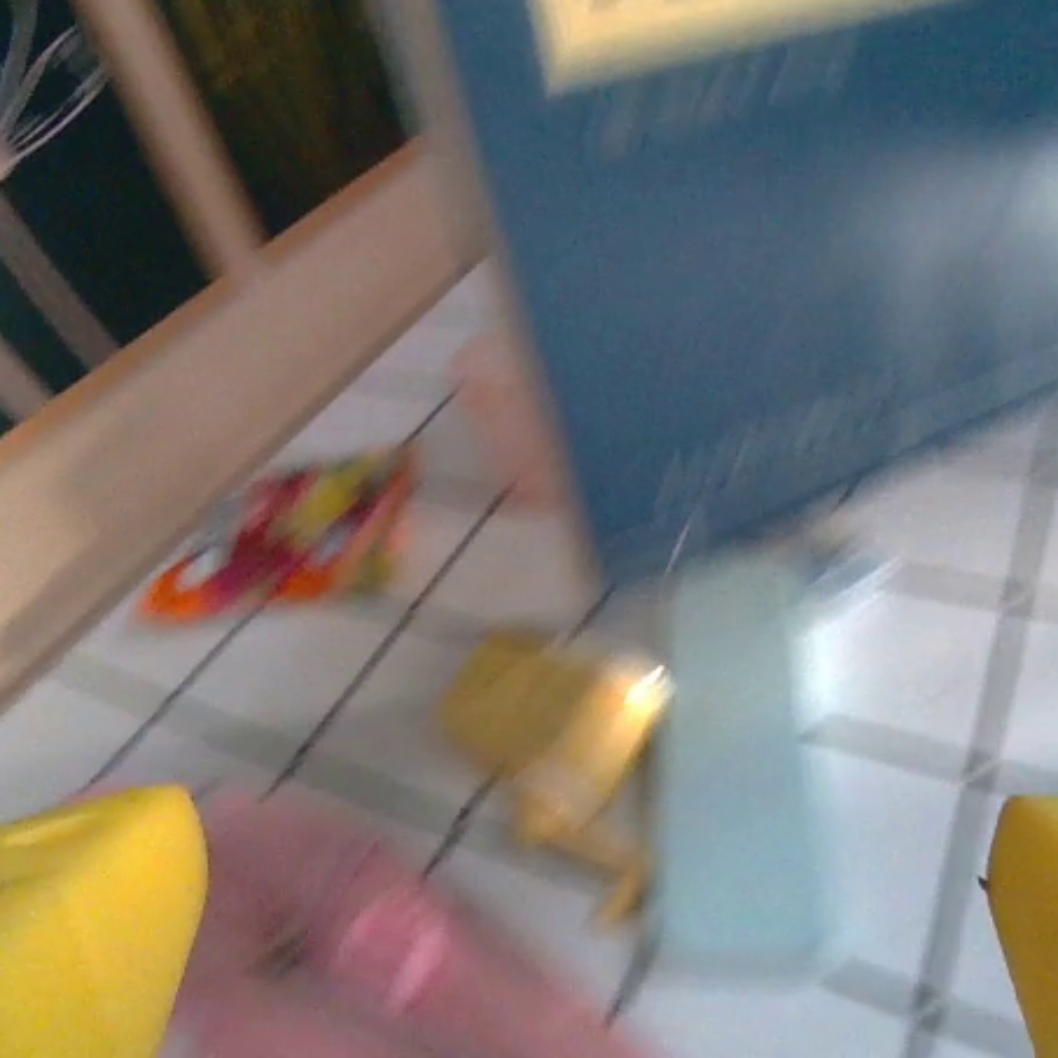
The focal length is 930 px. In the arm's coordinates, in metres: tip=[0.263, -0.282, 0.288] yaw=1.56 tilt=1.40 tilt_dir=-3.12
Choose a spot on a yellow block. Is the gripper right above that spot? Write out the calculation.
Yellow block: at (552, 732)
Going straight down, the gripper lands: below the image
Error right in the image ≈ -0.056 m
Error up in the image ≈ 0.195 m
Image right, in the arm's axes = (cos(yaw), sin(yaw)) = (cos(1.56), sin(1.56)) = (0.011, 1.000)
Image up, in the arm's axes = (-sin(yaw), cos(yaw)) = (-1.000, 0.011)
Move = error right · image right + error up · image up = -0.056 · (0.011, 1.000) + 0.195 · (-1.000, 0.011) = (-0.196, -0.054) m
New position = tip + move = (0.263, -0.282) + (-0.196, -0.054) = (0.067, -0.336) m
Length of the move = √((-0.196)² + (-0.054)²) = 0.203 m
Lined up (within 0.02 m)? 0.203 ≥ 0.02, so no
